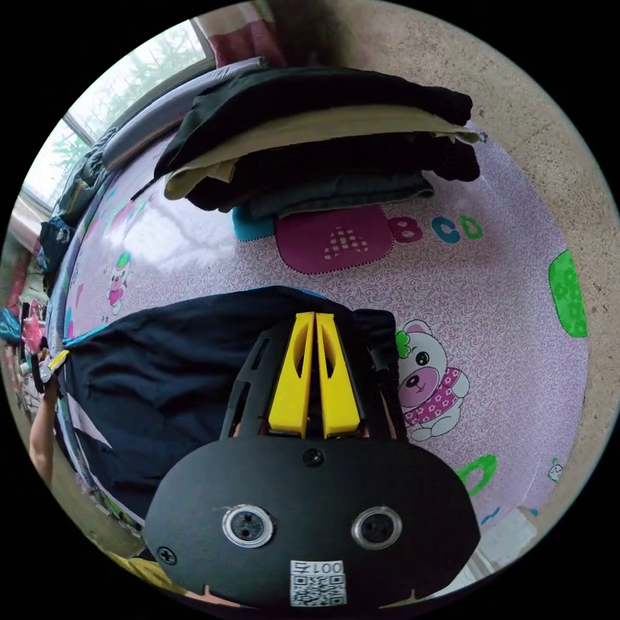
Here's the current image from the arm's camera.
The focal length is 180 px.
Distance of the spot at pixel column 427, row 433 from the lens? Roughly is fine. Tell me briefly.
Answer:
0.16 m, roughly.
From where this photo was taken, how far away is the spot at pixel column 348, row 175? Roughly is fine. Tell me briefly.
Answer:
It's roughly 0.20 m from the lens.
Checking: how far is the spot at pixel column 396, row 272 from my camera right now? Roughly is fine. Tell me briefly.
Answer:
About 0.20 m from the camera.
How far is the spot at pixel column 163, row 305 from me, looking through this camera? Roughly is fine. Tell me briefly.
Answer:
That's 0.24 m.
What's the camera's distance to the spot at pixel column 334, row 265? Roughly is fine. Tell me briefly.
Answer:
Somewhere near 0.21 m.
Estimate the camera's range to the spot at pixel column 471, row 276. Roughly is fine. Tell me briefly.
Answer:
Roughly 0.19 m from the viewpoint.
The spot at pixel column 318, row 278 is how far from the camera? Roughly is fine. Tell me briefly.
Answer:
The camera is 0.21 m from the spot at pixel column 318, row 278.
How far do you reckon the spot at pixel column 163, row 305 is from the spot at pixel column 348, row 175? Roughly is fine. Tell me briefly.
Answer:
I'd say 0.34 m.
